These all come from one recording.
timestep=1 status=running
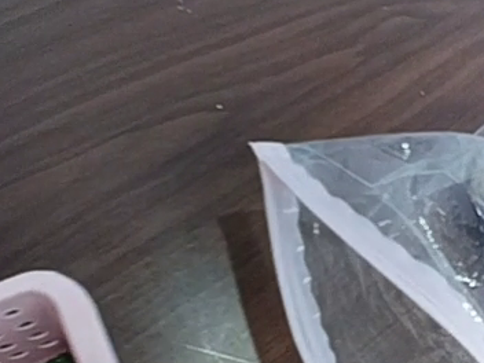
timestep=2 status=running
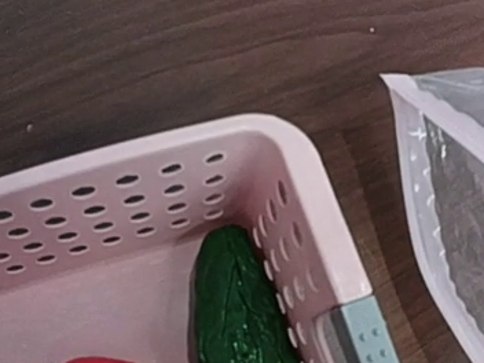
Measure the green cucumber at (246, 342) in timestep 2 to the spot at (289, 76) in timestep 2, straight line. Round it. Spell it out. Fifteen centimetres.
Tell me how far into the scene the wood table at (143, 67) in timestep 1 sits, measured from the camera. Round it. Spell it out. Twenty-nine centimetres.
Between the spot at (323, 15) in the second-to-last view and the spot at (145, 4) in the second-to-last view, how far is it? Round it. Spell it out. Thirteen centimetres.
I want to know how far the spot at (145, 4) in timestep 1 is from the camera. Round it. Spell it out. Thirty-one centimetres.
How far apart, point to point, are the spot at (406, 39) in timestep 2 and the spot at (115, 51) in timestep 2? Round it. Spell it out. Eighteen centimetres.
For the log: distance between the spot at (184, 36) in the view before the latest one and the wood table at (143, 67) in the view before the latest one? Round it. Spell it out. Four centimetres.
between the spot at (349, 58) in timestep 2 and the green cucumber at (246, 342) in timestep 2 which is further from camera The spot at (349, 58) in timestep 2.
